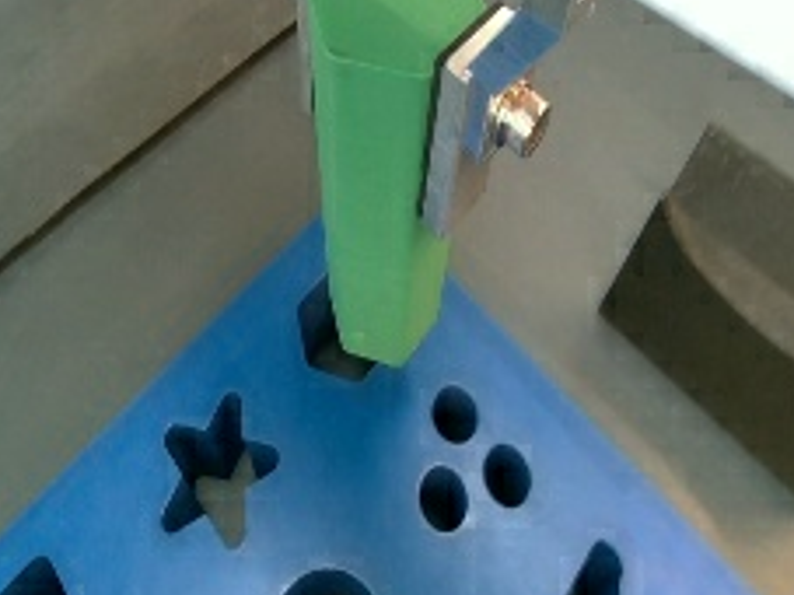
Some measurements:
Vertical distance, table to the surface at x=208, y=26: 0.03 metres
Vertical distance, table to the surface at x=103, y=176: 0.00 metres
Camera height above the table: 0.26 metres
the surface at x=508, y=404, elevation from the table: 0.05 metres
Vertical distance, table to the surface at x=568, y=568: 0.05 metres
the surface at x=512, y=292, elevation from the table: 0.00 metres
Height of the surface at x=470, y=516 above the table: 0.05 metres
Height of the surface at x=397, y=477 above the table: 0.05 metres
